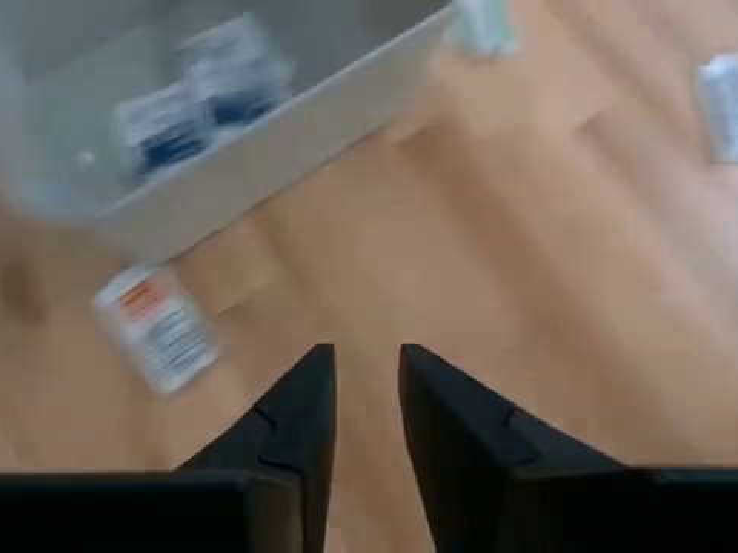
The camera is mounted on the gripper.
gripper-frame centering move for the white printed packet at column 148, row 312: Left: 0.093 m and down: 0.042 m.
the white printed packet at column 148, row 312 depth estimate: 0.231 m.
